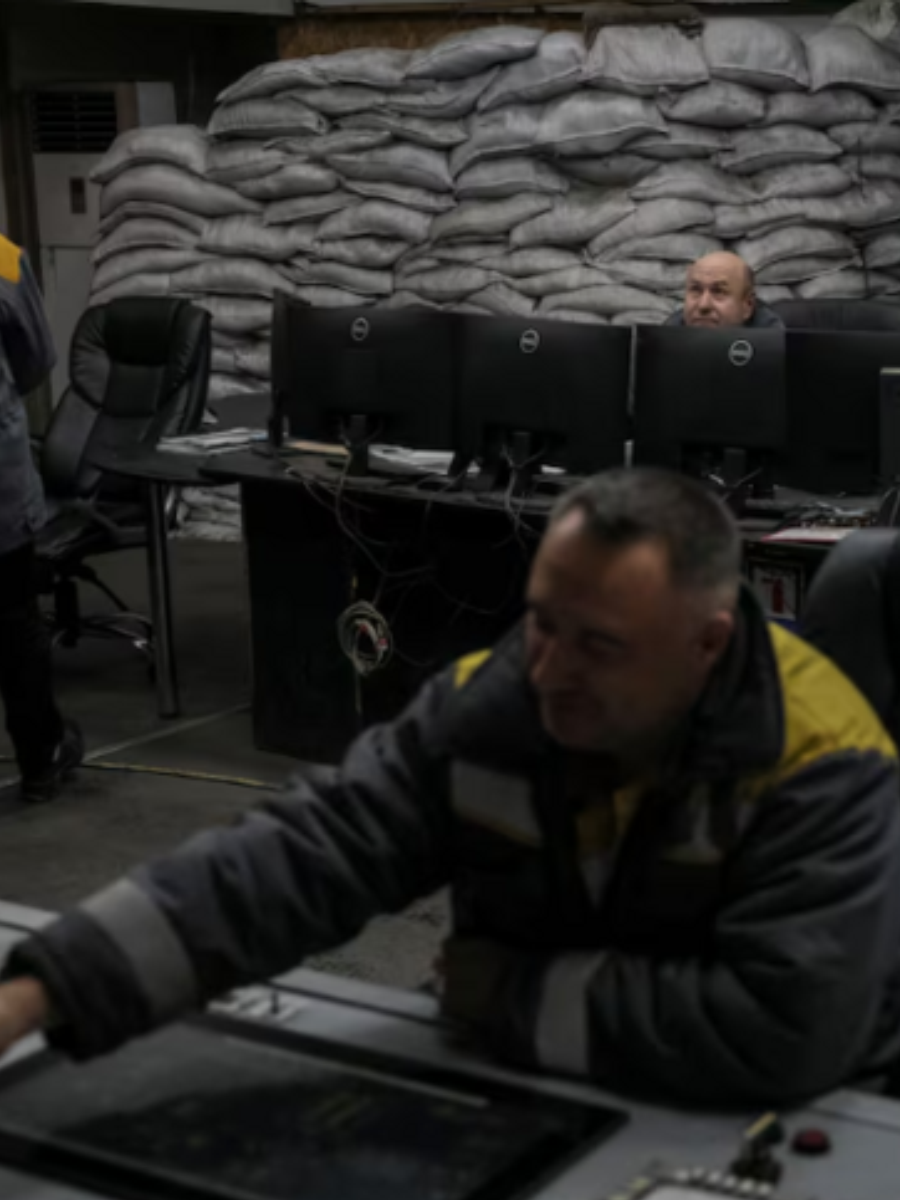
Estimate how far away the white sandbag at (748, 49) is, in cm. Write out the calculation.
Endpoints: (700, 42), (806, 63)
Actual span ≈ 35.0 cm
Apparent span = sqrt((806 - 700)^2 + (63 - 42)^2) = 108 px
Focal length ≈ 1890 px
Depth = focal length * actual span / apparent span = 1890 * 35.0 / 108 = 612.5 cm
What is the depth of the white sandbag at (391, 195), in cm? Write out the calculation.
Endpoints: (342, 181), (454, 206)
Actual span ≈ 40.9 cm
Apparent span = sqrt((454 - 342)^2 + (206 - 181)^2) = 115 px
Depth = focal length * actual span / apparent span = 1890 * 40.9 / 115 = 672.2 cm
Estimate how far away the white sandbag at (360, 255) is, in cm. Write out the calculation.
Endpoints: (311, 247), (402, 256)
Actual span ≈ 33.0 cm
Apparent span = sqrt((402 - 311)^2 + (256 - 247)^2) = 91 px
Depth = focal length * actual span / apparent span = 1890 * 33.0 / 91 = 685.4 cm
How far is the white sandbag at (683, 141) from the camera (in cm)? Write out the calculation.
Endpoints: (627, 147), (726, 147)
Actual span ≈ 33.3 cm
Apparent span = 726 - 627 = 99 px
Depth = focal length * actual span / apparent span = 1890 * 33.3 / 99 = 635.7 cm
